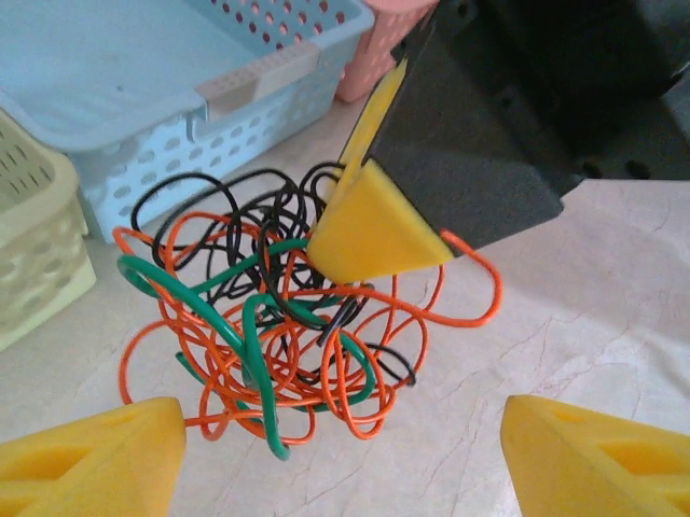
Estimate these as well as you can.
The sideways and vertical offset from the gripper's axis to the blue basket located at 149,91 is 132 millimeters to the left and 50 millimeters up.
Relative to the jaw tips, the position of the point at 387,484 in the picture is lower.
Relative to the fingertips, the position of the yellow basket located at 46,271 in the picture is higher.
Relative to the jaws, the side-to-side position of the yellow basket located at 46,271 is 123 millimeters to the left.
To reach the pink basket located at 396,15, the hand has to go right.
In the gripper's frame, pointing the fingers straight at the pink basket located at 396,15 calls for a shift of 38 millimeters to the right and 96 millimeters up.
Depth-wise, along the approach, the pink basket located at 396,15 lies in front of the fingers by 253 millimeters.
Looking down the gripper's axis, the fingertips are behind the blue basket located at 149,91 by 247 millimeters.
